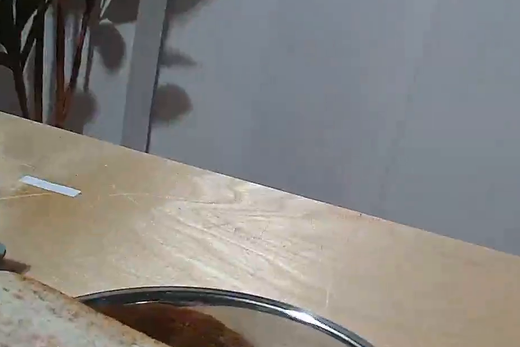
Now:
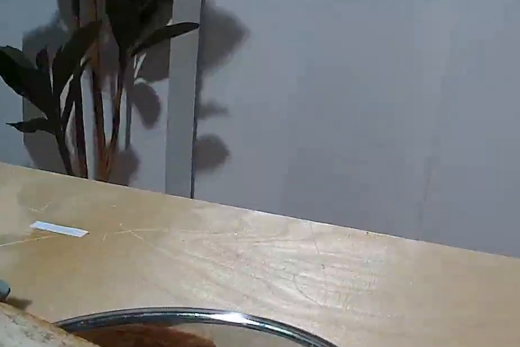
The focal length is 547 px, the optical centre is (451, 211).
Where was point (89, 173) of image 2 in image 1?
[45, 115]
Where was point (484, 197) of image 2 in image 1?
[447, 179]
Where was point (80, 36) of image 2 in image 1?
out of view
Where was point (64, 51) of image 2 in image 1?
out of view
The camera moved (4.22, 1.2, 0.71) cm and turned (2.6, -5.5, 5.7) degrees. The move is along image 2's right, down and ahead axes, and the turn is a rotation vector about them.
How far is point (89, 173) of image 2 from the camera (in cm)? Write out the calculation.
Match in image 1: (45, 115)
Lens distortion: too large to triangulate
Estimated depth ≈ 156.1 cm
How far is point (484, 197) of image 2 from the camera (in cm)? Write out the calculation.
Match in image 1: (447, 179)
Lens distortion: small
Without the rotation = (447, 179) rotated by (-2.6, 5.5, -5.7) degrees = (498, 202)
Disparity in x = 498 − 484 = 14 px
Pixels from centre = 498 − 451 = 47 px
Depth = (focal length × move right − pixels from centre × move ahead) / disparity = (547 × 4.22 − 47 × 0.71) / 14 = (2308.34 − 33.37) / 14 = 2274.97 / 14 = 162.5 cm
